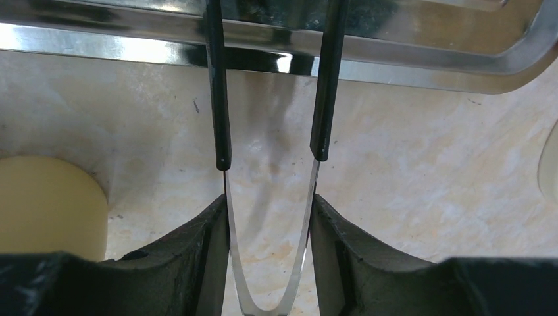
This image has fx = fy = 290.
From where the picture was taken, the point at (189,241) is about 0.08 m away.
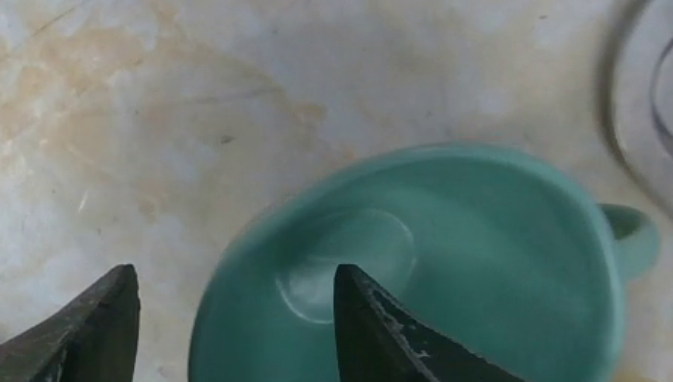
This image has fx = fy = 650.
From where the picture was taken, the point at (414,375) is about 0.09 m away.
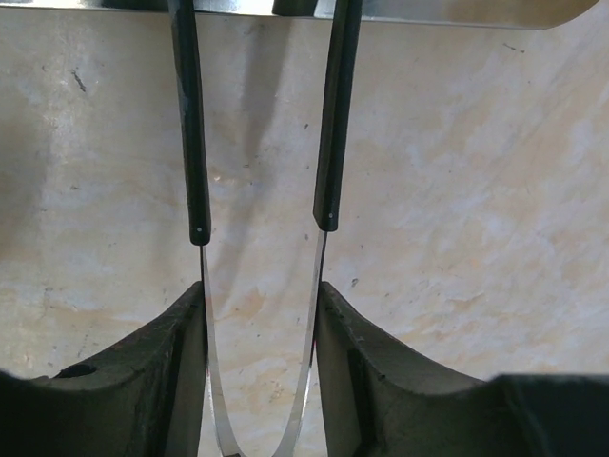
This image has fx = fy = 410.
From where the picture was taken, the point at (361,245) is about 0.21 m away.
